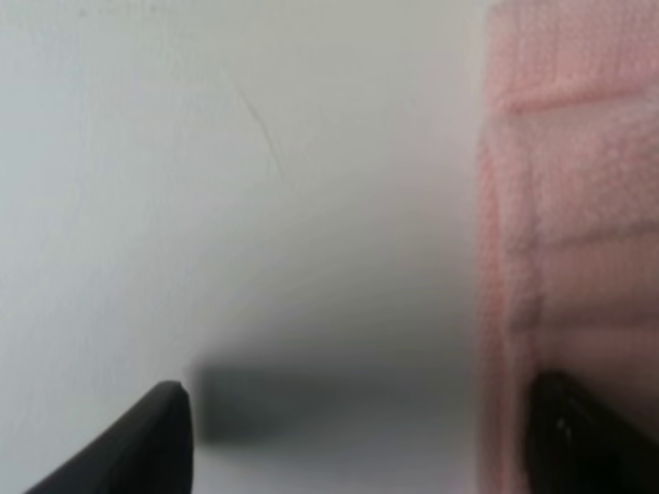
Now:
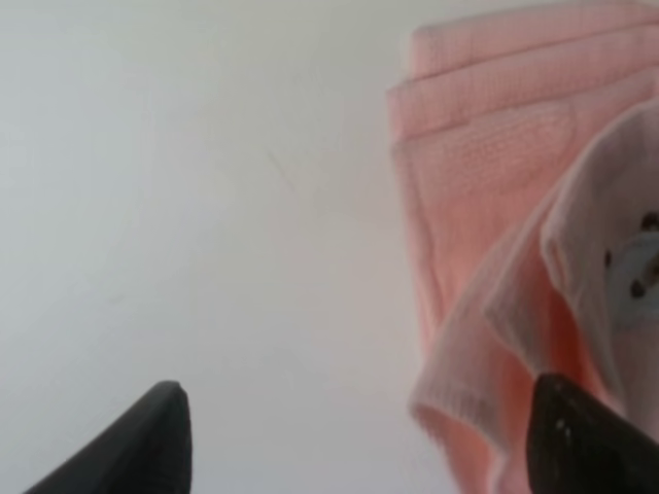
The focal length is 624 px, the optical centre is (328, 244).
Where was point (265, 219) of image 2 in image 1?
[232, 202]
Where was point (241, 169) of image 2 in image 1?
[200, 106]
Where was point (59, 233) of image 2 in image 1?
out of view
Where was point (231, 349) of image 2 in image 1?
hidden
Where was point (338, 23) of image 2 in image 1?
out of view
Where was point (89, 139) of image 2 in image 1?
out of view
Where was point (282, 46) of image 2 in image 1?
out of view
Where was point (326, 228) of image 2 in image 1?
[338, 230]
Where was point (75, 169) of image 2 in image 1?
out of view
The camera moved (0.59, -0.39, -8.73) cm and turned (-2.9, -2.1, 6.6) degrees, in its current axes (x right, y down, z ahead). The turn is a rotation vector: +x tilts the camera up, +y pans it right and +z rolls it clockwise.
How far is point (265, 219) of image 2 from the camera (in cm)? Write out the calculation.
Same point in image 1: (232, 202)
Lens distortion: small
Corrected for the turn = (232, 202) rotated by (2.9, 2.1, -6.6) degrees = (249, 181)
Parallax in y = 181 - 219 = -38 px
Pixels from centre = 181 - 244 = -63 px
Depth = (focal length * move down - pixels from centre * move ahead) / parallax = (624 * (-0.39) - (-63) * (-8.73)) / (-38) = (-243.36 - 549.99) / (-38) = -793.35 / (-38) = 20.9 cm
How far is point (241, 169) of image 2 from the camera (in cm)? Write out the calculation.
Same point in image 1: (200, 106)
Lens distortion: small
Corrected for the turn = (200, 106) rotated by (2.9, 2.1, -6.6) degrees = (205, 88)
Parallax in y = 88 - 169 = -81 px
Pixels from centre = 88 - 244 = -156 px
Depth = (focal length * move down - pixels from centre * move ahead) / parallax = (624 * (-0.39) - (-156) * (-8.73)) / (-81) = (-243.36 - 1361.88) / (-81) = -1605.24 / (-81) = 19.8 cm
